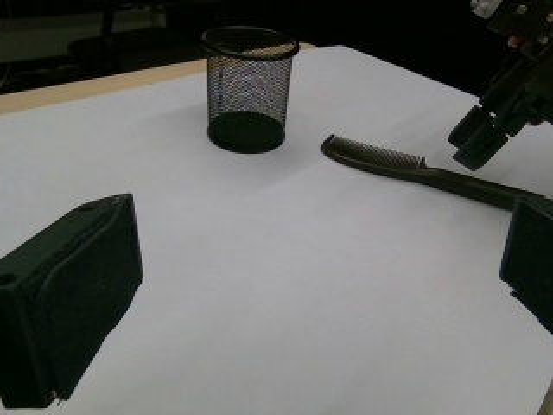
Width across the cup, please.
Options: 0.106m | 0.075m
0.075m
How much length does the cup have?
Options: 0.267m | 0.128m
0.128m
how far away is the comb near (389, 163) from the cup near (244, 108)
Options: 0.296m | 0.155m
0.155m
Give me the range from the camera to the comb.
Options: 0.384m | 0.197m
0.384m
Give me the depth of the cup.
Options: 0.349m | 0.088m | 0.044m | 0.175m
0.349m
